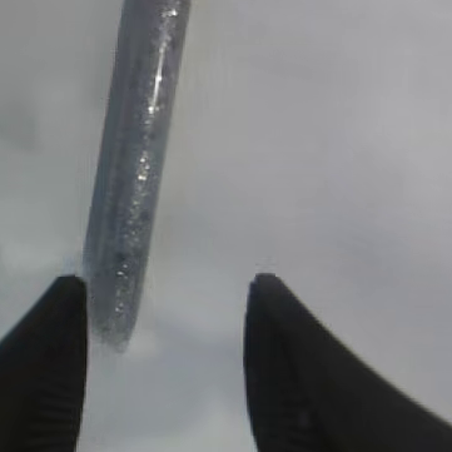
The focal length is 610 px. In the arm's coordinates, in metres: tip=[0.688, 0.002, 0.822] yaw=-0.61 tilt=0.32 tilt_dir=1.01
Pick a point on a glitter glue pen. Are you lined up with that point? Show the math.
Glitter glue pen: at (137, 177)
Spot straight below the gripper: (168, 257)
Gap right in the image ≈ -0.008 m
Gap up in the image ≈ 0.024 m
Image right, in the arm's axes = (cos(yaw), sin(yaw)) = (cos(-0.61), sin(-0.61)) = (0.820, -0.573)
Image up, in the arm's axes = (-sin(yaw), cos(yaw)) = (0.573, 0.820)
Move = gap right × image right + gap up × image up = -0.008 × (0.820, -0.573) + 0.024 × (0.573, 0.820) = (0.007, 0.024) m
Goal = tip + move = (0.688, 0.002) + (0.007, 0.024) = (0.695, 0.026) m
Distance to move = √(0.007² + 0.024²) = 0.025 m
Lined up (within 0.02 m)? 0.025 ≥ 0.02, so no
